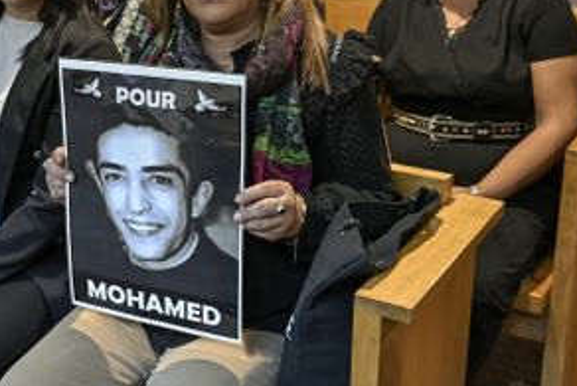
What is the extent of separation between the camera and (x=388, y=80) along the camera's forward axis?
6.93ft

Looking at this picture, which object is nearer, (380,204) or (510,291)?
(380,204)

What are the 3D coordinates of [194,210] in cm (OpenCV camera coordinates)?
(-14, 3, 131)

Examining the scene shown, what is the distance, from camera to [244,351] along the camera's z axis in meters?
1.42

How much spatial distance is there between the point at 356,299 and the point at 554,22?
0.99 meters

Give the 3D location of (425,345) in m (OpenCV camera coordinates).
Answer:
(0.20, 0.22, 1.38)

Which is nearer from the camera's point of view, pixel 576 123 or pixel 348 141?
pixel 348 141

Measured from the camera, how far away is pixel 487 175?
78.8 inches

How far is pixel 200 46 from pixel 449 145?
2.45 feet

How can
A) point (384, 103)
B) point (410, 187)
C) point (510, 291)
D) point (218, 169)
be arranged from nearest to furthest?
1. point (218, 169)
2. point (410, 187)
3. point (510, 291)
4. point (384, 103)

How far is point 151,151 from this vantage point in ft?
4.29

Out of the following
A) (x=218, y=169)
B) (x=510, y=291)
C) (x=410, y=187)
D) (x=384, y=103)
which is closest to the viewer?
(x=218, y=169)

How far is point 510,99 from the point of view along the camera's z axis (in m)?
1.99

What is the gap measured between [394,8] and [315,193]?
2.76 ft

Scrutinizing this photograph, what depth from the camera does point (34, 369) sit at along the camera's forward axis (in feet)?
4.73

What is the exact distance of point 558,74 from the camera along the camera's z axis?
76.0 inches

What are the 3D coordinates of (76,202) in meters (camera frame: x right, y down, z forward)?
(-0.33, 0.02, 1.40)

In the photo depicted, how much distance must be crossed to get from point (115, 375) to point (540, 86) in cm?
106

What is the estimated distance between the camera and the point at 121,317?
149 centimetres

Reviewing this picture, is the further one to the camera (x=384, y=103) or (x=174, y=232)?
(x=384, y=103)

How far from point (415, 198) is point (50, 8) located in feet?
2.72

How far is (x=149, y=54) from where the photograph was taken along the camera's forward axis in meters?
1.58

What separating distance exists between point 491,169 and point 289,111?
0.75 m
